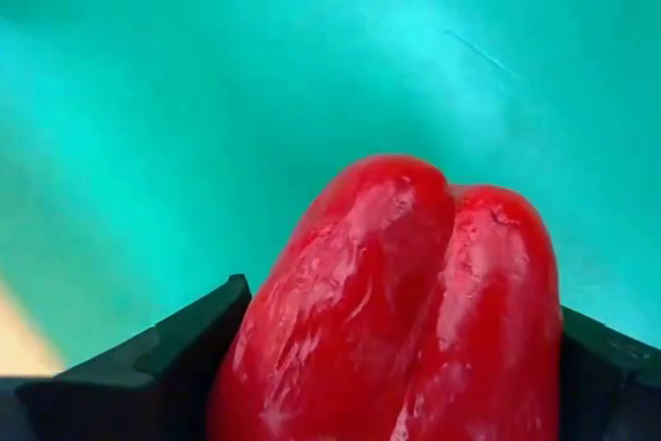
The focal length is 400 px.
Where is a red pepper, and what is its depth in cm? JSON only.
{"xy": [395, 344], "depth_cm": 6.8}
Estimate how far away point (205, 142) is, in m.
0.186
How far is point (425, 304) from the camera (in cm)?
7.1
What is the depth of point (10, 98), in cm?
19.9
